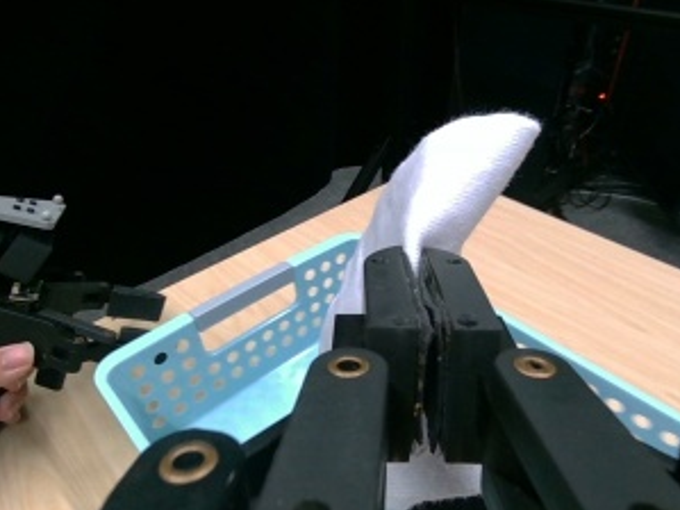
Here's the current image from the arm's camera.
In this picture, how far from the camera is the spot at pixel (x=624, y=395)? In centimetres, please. Around 25.9 cm.
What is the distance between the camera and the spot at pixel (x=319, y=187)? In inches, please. Depth: 68.0 in.
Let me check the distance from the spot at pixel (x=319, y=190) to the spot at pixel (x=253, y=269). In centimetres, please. Estimated: 125.7 cm.
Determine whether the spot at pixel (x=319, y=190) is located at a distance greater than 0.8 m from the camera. Yes.
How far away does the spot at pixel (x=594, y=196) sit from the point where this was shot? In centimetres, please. Maybe 180.2 cm.
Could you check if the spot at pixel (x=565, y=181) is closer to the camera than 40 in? No.
